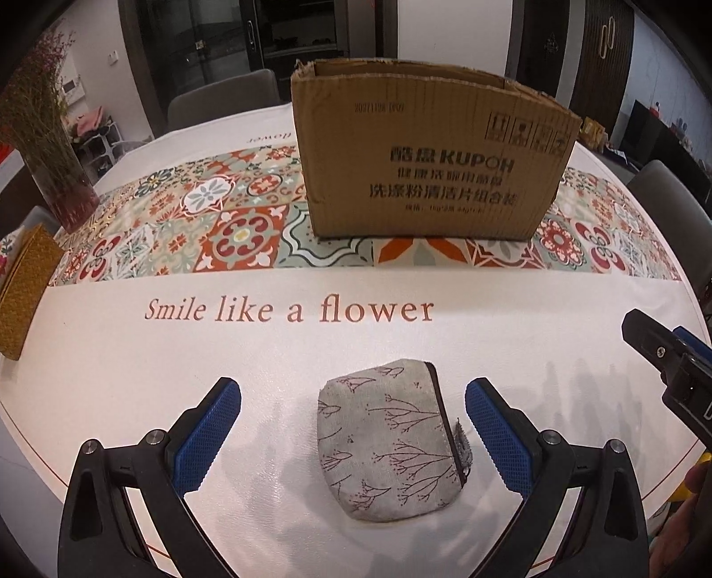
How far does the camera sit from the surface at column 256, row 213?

approximately 295 millimeters

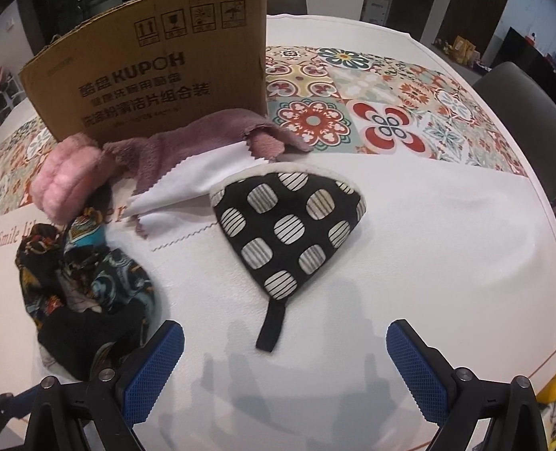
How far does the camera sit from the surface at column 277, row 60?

approximately 327 millimeters

